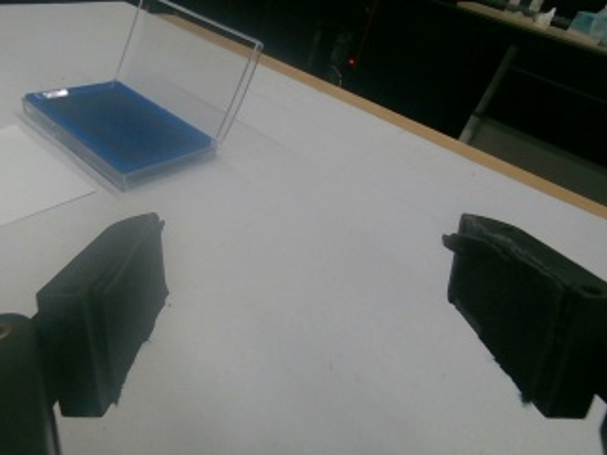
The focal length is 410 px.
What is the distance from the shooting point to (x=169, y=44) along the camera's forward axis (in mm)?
350

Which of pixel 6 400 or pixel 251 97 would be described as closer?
pixel 6 400

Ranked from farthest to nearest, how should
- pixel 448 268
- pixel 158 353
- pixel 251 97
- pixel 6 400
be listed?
1. pixel 251 97
2. pixel 448 268
3. pixel 158 353
4. pixel 6 400

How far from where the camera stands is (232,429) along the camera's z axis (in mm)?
167

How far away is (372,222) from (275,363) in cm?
15.1

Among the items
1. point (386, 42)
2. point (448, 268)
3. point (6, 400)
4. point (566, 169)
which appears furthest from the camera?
point (386, 42)

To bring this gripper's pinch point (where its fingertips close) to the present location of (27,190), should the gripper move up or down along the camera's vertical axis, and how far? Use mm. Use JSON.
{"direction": "up", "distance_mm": 32}

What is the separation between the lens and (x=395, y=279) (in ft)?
0.880

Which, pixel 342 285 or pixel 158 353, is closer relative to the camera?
pixel 158 353

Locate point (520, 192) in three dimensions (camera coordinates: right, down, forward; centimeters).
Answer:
(21.1, -3.4, 41.7)

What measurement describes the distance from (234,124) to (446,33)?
1.566 m

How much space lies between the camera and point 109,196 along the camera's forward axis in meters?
0.263

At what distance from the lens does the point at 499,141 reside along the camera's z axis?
1.632 meters

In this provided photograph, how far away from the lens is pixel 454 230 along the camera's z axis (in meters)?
0.332

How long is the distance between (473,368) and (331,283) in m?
0.089

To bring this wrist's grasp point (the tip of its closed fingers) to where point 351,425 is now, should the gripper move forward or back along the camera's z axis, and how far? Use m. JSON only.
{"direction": "forward", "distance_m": 0.070}

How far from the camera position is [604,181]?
1.495 m

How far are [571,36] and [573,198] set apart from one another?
842 millimetres

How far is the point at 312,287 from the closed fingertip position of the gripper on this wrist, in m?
0.134

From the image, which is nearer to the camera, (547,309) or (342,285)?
(547,309)

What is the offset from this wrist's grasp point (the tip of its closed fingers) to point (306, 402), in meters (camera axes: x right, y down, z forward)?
(0.000, 0.070, 0.073)

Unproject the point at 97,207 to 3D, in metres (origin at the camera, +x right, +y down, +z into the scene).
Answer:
(-0.131, -0.013, 0.252)

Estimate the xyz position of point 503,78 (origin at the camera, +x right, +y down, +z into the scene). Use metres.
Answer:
(0.723, -0.541, 1.546)

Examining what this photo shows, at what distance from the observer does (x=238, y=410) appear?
0.570 feet

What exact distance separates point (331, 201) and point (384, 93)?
176.6 centimetres

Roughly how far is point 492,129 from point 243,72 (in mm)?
1547

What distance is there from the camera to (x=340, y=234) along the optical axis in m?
0.293
